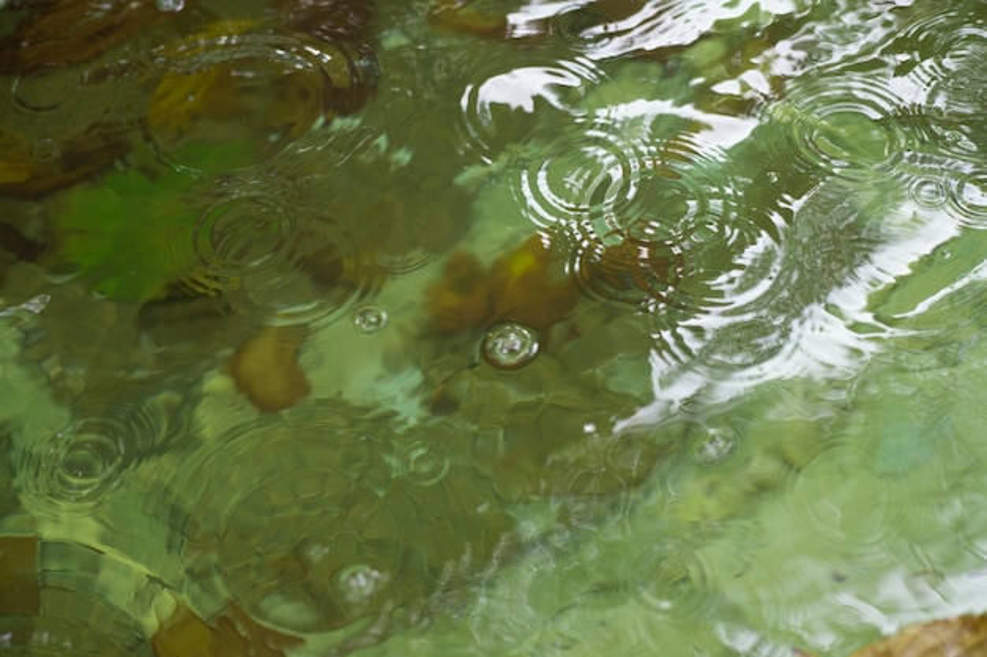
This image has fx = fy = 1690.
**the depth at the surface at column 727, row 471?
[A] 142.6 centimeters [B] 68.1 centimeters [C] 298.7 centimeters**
B

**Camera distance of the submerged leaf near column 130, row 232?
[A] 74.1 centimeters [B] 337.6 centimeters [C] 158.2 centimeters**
A

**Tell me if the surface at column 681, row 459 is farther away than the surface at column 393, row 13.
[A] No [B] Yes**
A

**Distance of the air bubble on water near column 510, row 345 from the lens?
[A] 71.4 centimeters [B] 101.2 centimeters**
A

